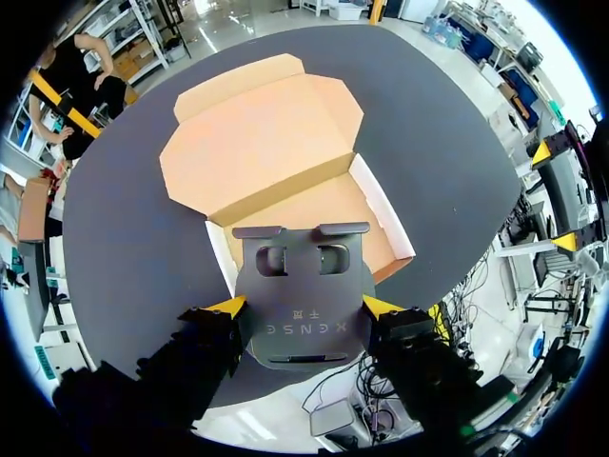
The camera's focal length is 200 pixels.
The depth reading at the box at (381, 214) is 23.2 centimeters.
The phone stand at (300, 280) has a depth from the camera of 8.9 centimeters.
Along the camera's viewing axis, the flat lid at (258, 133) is 21.1 centimeters out.
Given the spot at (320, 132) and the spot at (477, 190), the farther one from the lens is the spot at (477, 190).
